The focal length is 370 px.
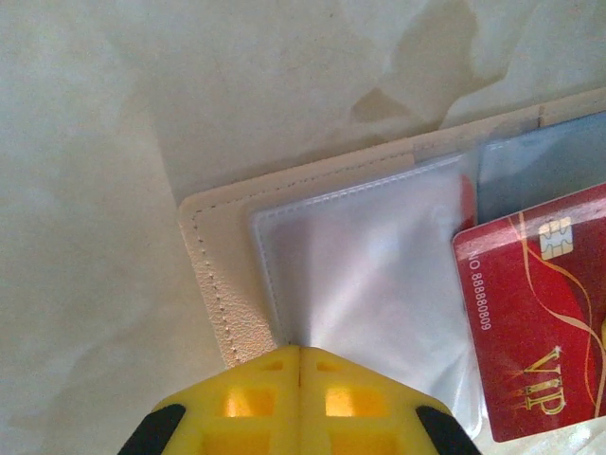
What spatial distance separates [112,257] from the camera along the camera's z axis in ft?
0.265

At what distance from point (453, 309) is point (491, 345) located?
18 mm

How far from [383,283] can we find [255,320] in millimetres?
35

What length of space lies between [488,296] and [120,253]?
0.315ft

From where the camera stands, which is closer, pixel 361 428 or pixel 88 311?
pixel 361 428

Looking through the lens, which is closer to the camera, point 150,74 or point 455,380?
point 150,74

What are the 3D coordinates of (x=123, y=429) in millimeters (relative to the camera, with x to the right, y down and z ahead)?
(-44, 51, 94)

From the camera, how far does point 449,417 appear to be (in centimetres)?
6.1

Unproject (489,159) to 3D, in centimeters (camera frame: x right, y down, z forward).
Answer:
(5.2, -1.9, 10.1)

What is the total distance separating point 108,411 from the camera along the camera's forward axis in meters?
0.091

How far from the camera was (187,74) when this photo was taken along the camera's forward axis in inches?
2.95

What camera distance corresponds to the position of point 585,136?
109 mm

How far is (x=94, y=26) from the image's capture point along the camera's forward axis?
68 millimetres

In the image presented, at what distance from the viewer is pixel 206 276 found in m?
0.089

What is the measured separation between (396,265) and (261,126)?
0.162 feet

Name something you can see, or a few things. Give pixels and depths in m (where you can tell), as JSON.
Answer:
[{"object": "clear sleeve", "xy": [369, 285]}, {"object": "credit card", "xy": [540, 323], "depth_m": 0.108}]

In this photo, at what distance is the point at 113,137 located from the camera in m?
0.074

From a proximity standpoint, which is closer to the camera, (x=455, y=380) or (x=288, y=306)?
(x=288, y=306)
